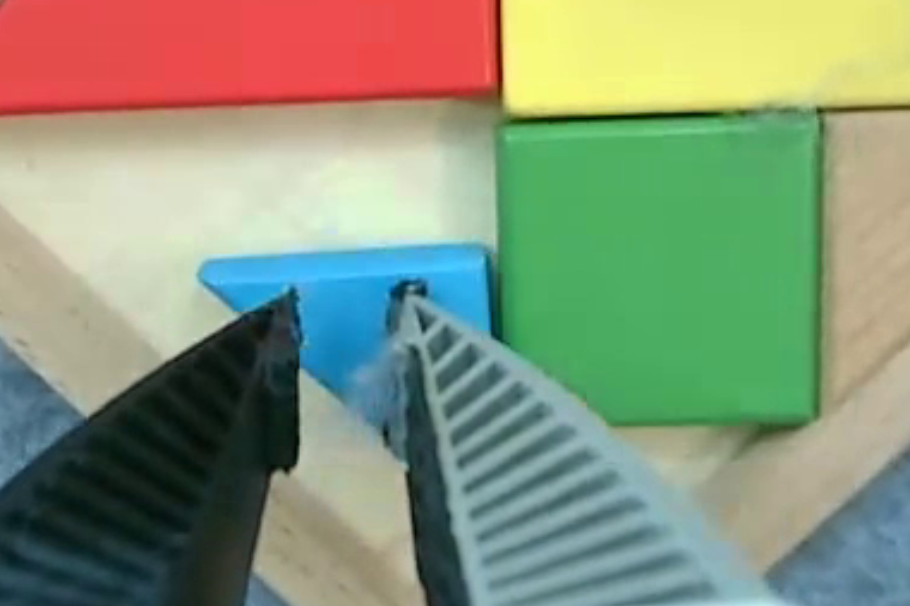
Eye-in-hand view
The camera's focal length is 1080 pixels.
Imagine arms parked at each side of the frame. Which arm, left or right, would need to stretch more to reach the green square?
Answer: left
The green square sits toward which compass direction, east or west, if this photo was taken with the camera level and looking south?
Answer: west
